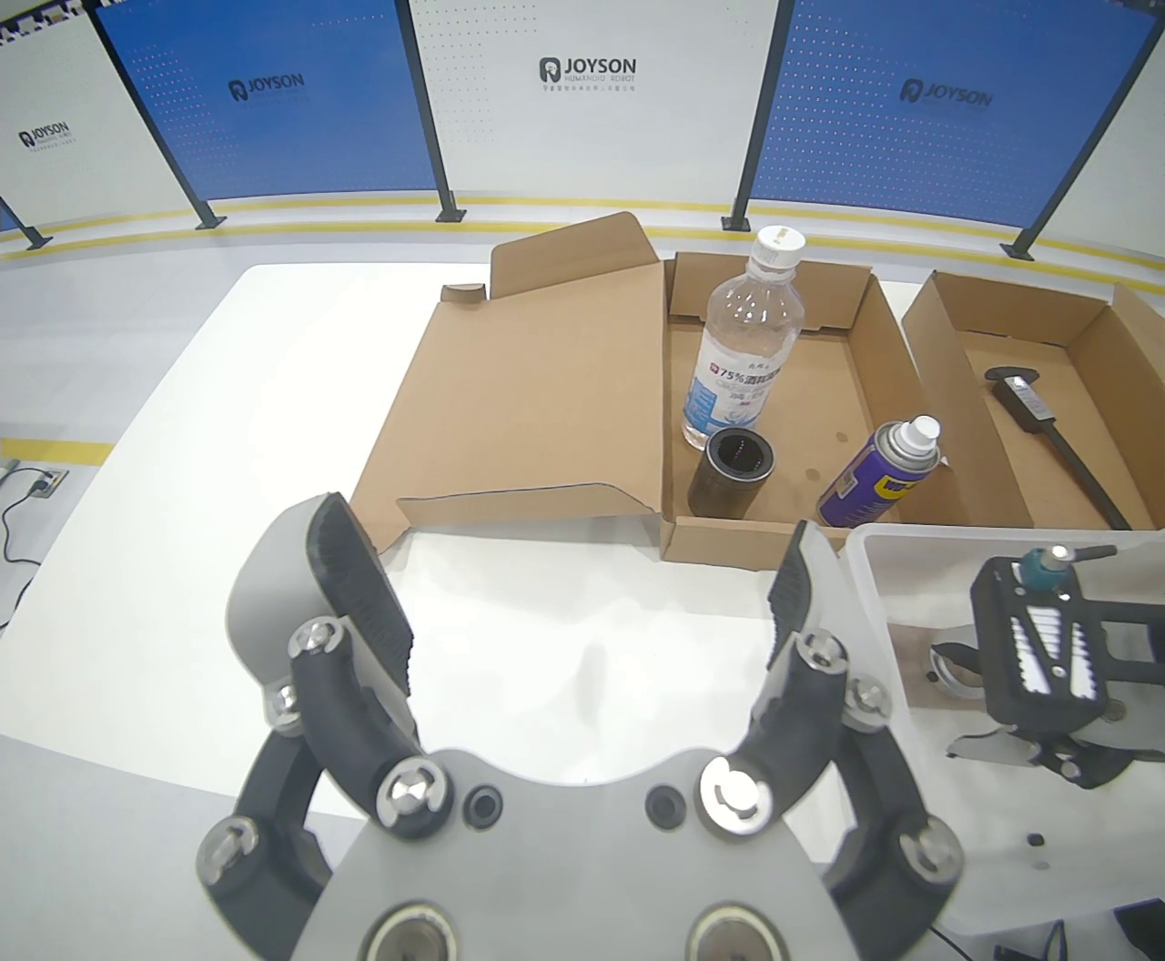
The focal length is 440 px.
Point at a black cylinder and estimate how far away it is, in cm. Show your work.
Location: (738, 461)
Edge pixels: (699, 463), (759, 487)
Size in pixels = √((759 − 699)² + (487 − 463)²) = 65 px
True size ≈ 4.5 cm
Depth = focal length × true size / size in pixels = 440 × 4.5 / 65 = 30.5 cm
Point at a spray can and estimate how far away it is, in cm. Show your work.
Location: (899, 455)
Edge pixels: (860, 450), (904, 495)
Size in pixels = √((904 − 860)² + (495 − 450)²) = 63 px
True size ≈ 4.3 cm
Depth = focal length × true size / size in pixels = 440 × 4.3 / 63 = 30.0 cm
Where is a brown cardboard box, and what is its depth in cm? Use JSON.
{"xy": [540, 399], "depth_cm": 39.1}
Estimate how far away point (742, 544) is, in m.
0.31
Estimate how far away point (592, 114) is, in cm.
186.1
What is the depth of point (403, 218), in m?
2.26
